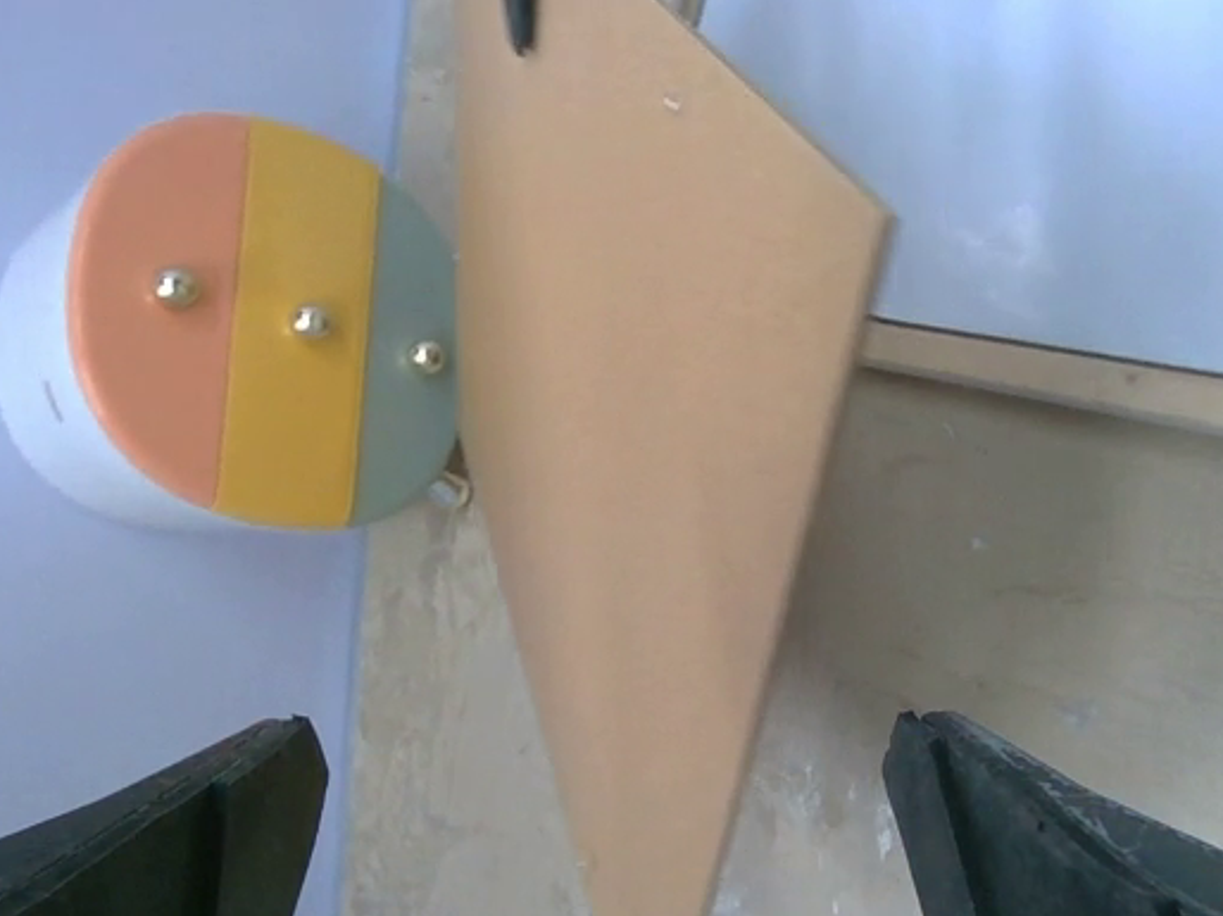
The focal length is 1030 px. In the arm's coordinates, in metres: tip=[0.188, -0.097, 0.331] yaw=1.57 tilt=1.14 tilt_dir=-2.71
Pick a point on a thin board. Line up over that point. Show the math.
Thin board: at (674, 236)
Where the gripper would land: (1206, 727)
Gap right in the image ≈ -0.022 m
Gap up in the image ≈ 0.100 m
Image right, in the arm's axes = (cos(yaw), sin(yaw)) = (cos(1.57), sin(1.57)) = (0.001, 1.000)
Image up, in the arm's axes = (-sin(yaw), cos(yaw)) = (-1.000, 0.001)
Move = gap right × image right + gap up × image up = -0.022 × (0.001, 1.000) + 0.100 × (-1.000, 0.001) = (-0.100, -0.022) m
Target = tip + move = (0.188, -0.097) + (-0.100, -0.022) = (0.088, -0.119) m
Distance to move = √((-0.100)² + (-0.022)²) = 0.102 m
Lined up before the move (within 0.02 m)? 0.102 ≥ 0.02, so no
